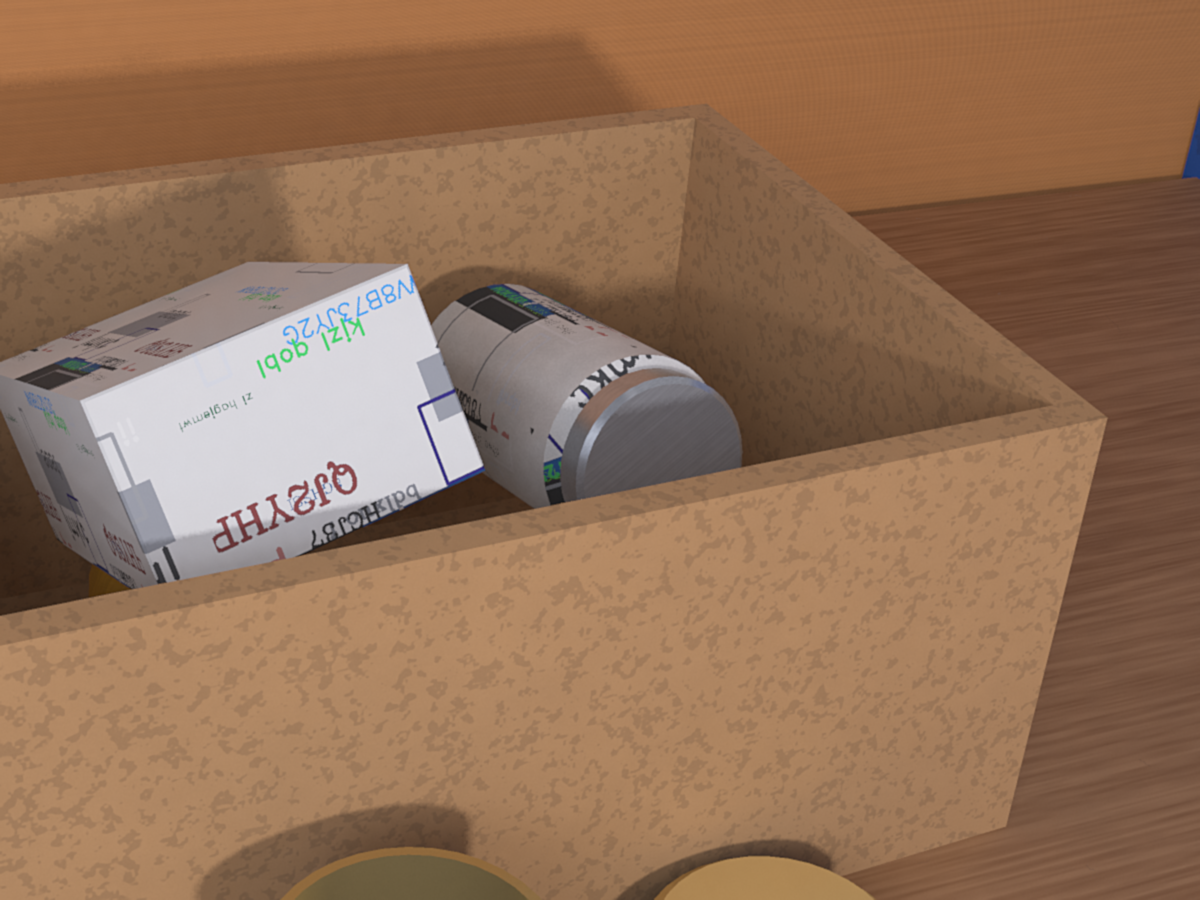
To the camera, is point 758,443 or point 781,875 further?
point 758,443

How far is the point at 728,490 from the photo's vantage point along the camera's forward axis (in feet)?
1.96

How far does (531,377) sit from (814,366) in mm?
127

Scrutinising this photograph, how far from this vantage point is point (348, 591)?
0.55m

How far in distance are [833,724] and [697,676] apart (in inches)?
2.53

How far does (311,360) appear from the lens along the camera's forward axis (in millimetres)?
585

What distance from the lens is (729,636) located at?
2.054ft

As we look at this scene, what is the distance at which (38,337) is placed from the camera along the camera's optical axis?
29.55 inches

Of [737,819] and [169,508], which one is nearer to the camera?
[169,508]

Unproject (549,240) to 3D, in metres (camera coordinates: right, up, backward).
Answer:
(-0.020, 0.083, -0.831)

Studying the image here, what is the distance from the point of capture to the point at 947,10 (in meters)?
1.15

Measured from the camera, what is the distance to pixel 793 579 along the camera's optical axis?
62.6 centimetres

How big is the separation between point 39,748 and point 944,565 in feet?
0.93

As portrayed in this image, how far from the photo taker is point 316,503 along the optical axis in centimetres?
58.9

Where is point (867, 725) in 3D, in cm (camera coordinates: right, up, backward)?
(8.7, -9.0, -67.8)

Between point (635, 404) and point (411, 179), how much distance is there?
16.3cm

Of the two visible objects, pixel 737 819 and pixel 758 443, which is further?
pixel 758 443
